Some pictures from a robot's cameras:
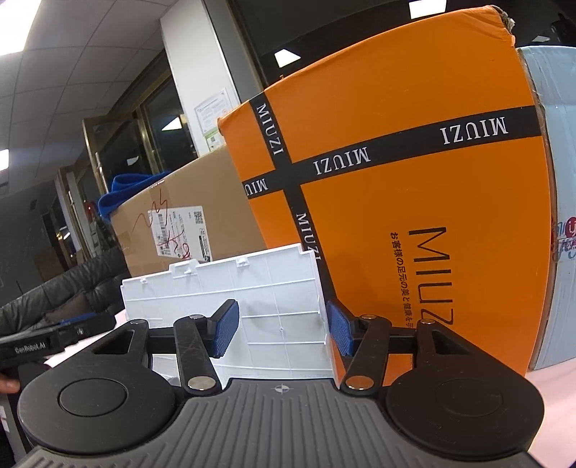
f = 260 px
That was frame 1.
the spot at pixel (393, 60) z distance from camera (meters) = 0.102
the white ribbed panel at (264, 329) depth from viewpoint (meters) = 0.153
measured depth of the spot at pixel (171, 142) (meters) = 2.915
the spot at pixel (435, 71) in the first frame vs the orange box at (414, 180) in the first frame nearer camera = spot at pixel (435, 71) in the first frame
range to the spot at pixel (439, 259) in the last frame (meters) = 0.133
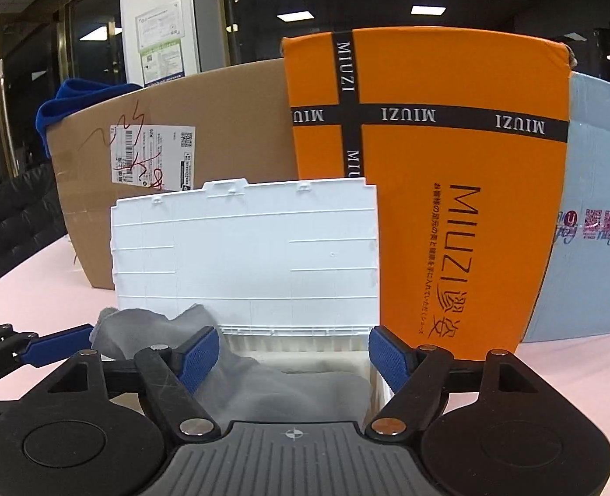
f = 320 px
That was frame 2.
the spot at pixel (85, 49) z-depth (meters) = 2.061
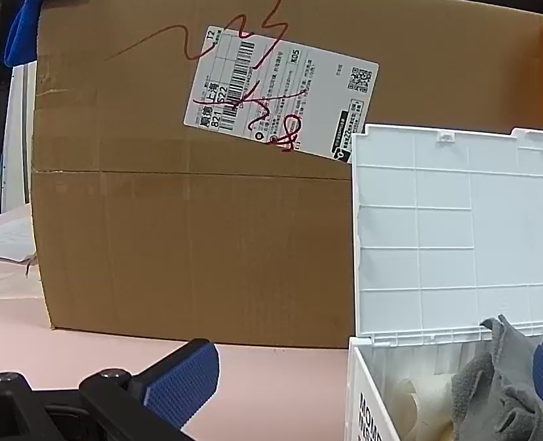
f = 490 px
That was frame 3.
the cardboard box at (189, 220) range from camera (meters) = 0.372
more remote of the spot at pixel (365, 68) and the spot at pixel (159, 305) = spot at pixel (159, 305)
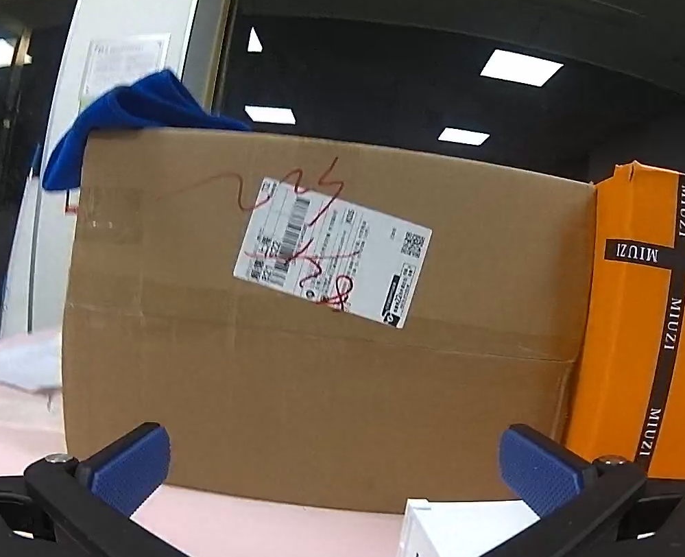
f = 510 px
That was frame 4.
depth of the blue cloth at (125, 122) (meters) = 0.357
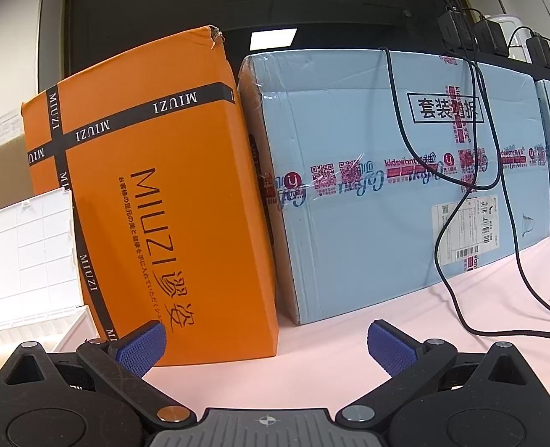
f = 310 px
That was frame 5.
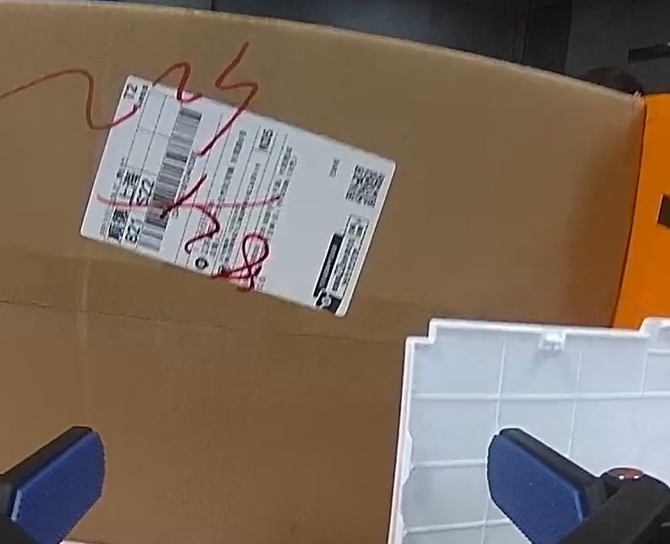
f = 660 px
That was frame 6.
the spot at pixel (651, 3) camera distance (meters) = 3.753
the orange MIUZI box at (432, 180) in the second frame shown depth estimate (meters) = 0.210
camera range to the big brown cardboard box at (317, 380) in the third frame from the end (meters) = 0.372
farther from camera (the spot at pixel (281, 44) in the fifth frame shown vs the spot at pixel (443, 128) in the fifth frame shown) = spot at pixel (281, 44) in the fifth frame shown
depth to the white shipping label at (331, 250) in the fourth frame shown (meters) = 0.369
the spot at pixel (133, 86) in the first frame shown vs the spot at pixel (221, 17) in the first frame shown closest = spot at pixel (221, 17) in the first frame shown
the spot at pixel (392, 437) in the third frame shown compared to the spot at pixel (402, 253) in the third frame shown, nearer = spot at pixel (392, 437) in the third frame shown
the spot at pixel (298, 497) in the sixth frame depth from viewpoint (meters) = 0.335
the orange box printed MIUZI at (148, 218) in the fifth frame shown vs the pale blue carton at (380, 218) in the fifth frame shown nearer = orange box printed MIUZI
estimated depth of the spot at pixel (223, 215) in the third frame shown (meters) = 0.368
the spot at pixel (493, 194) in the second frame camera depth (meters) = 0.197
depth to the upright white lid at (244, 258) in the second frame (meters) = 0.223
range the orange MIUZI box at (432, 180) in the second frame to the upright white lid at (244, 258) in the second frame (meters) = 0.141
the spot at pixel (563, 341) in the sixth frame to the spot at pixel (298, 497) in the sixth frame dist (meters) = 0.189
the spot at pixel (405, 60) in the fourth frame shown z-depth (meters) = 3.657
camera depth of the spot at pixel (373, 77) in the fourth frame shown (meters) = 3.734
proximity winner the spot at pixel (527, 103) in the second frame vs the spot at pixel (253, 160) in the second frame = spot at pixel (527, 103) in the second frame
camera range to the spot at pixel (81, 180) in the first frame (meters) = 3.672
